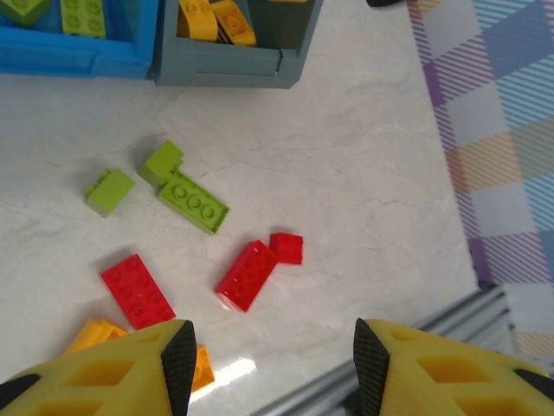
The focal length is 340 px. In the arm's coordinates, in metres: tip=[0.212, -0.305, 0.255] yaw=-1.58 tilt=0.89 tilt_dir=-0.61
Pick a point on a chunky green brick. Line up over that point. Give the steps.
Chunky green brick: pixel (158, 169)
Spot straight below the gripper: (111, 309)
Offset right in the picture ≈ 0.020 m
Offset up in the picture ≈ 0.114 m
Picture right, in the arm's axes = (cos(yaw), sin(yaw)) = (cos(-1.58), sin(-1.58)) = (-0.009, -1.000)
Picture up, in the arm's axes = (-sin(yaw), cos(yaw)) = (1.000, -0.009)
Move = offset right · picture right + offset up · picture up = 0.020 · (-0.009, -1.000) + 0.114 · (1.000, -0.009) = (0.114, -0.021) m
Target = tip + move = (0.212, -0.305) + (0.114, -0.021) = (0.326, -0.326) m
Distance to move = √(0.114² + (-0.021)²) = 0.116 m
Lined up before the move (within 0.02 m)? 0.116 ≥ 0.02, so no
